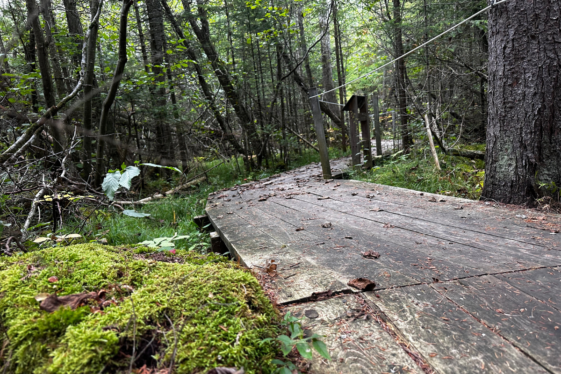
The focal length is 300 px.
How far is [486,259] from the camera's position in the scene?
1.86 meters

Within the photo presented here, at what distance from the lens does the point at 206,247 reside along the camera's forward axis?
11.6 ft

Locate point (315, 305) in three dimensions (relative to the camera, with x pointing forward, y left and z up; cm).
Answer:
(142, -16, -56)

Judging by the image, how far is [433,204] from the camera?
3.43m

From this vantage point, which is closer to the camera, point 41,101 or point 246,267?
point 246,267

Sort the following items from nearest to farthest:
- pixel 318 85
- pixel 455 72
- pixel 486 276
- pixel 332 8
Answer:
1. pixel 486 276
2. pixel 455 72
3. pixel 332 8
4. pixel 318 85

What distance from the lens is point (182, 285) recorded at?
119 centimetres

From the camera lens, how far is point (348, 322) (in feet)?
4.21

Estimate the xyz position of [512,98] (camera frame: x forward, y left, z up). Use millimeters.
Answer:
(3082, -2367, 899)

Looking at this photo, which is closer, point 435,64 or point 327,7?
point 435,64

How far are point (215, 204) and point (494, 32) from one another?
4.03 meters

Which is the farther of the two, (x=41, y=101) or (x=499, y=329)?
(x=41, y=101)

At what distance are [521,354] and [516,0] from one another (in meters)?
3.46

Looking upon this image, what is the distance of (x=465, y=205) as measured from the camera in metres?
3.26

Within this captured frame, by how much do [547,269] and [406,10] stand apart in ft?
23.2

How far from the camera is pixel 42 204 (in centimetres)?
340

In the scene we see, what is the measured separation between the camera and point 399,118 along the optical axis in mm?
8266

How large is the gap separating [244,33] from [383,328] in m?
9.93

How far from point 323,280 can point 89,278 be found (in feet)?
3.65

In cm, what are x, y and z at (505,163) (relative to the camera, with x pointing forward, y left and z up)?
(321, -239, 25)

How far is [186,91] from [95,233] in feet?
22.1

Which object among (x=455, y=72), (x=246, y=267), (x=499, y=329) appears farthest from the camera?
(x=455, y=72)

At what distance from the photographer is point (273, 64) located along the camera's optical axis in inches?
437
